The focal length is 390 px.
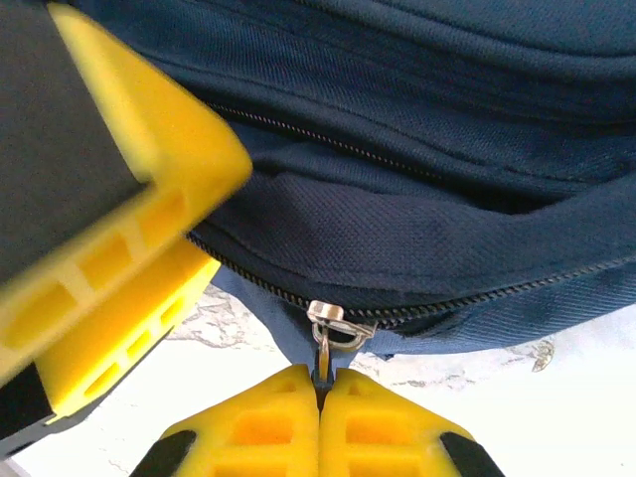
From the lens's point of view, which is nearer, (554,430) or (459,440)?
(459,440)

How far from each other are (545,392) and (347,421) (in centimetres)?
10.2

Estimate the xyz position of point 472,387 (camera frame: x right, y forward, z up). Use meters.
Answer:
(0.056, 0.141, -0.053)

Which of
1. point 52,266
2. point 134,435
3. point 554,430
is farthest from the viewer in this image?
point 134,435

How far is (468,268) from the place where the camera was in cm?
9.1

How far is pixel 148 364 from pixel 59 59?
0.470 ft

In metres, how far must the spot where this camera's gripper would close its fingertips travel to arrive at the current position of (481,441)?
0.081

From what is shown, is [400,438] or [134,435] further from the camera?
[134,435]

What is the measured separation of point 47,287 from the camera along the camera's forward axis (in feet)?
0.152

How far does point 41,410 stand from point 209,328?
9.0cm

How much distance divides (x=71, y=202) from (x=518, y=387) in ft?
0.482

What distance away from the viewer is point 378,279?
0.301 feet

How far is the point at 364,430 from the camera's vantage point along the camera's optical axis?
2.81 inches

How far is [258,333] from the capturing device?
0.533 feet

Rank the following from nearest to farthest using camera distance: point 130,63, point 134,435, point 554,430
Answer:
point 130,63 < point 554,430 < point 134,435

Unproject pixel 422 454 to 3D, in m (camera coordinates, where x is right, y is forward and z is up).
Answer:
(0.016, 0.058, -0.032)

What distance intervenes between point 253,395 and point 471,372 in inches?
3.79

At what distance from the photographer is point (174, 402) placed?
16.5 centimetres

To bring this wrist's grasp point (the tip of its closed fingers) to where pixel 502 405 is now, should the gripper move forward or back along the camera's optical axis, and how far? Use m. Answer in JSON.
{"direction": "forward", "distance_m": 0.045}

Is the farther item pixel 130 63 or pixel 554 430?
pixel 554 430

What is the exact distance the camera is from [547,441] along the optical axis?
13.3 centimetres

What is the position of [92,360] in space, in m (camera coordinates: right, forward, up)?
(-0.047, 0.081, -0.025)

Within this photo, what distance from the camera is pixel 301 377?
8.6cm

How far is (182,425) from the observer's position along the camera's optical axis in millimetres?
66

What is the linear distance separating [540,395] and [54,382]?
145 mm

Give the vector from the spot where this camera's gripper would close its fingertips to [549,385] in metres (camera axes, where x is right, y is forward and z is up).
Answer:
(0.080, 0.043, -0.014)

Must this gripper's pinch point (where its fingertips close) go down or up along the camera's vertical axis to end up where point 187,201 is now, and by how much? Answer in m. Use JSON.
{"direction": "up", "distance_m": 0.042}
